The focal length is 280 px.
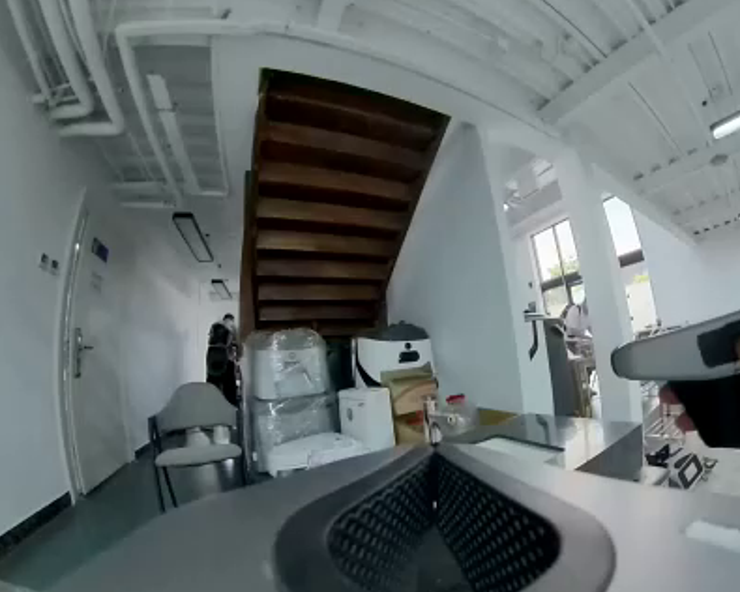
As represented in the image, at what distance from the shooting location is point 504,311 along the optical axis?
1.491 meters

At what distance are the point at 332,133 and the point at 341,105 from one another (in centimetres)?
22.8

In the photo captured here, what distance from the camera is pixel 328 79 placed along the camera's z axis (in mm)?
1587

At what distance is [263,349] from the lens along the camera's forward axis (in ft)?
5.839

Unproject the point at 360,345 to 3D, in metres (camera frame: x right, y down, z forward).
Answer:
(-0.073, 0.359, 2.056)

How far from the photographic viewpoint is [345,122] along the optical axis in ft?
5.928

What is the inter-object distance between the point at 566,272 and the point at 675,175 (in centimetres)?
264.2

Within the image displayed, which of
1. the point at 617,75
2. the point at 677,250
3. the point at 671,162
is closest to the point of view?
the point at 617,75

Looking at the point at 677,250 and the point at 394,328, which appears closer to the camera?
the point at 394,328

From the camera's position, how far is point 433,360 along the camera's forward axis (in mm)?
2136

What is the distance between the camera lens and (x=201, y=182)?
2.610 meters

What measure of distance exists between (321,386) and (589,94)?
9.089 ft

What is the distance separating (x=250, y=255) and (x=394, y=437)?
1.773 meters

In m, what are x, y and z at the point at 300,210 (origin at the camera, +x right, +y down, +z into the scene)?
(-0.543, -0.651, 2.172)

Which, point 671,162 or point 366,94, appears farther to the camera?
point 671,162

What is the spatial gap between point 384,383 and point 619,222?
659.4cm

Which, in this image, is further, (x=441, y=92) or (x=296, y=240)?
(x=296, y=240)

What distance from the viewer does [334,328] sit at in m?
3.126

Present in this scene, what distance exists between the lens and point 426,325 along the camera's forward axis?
224.1cm

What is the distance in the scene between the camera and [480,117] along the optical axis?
1.651 meters

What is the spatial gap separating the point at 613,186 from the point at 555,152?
115.1 centimetres

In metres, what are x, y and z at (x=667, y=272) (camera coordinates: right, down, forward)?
(5.969, -0.552, 3.798)

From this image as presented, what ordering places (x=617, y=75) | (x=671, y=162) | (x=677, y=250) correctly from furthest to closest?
(x=677, y=250)
(x=671, y=162)
(x=617, y=75)
